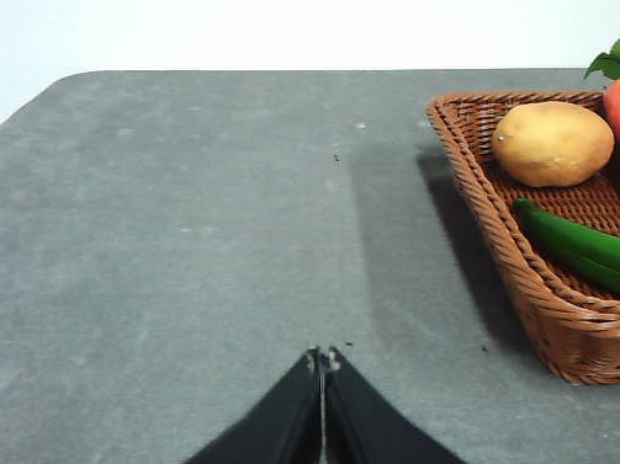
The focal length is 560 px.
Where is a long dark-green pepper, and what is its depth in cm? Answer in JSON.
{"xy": [615, 256], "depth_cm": 31.0}
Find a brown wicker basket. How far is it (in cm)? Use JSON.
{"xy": [535, 282], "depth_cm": 25.3}
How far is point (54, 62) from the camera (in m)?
0.71
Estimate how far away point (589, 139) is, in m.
0.39
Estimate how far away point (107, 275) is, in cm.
35.2
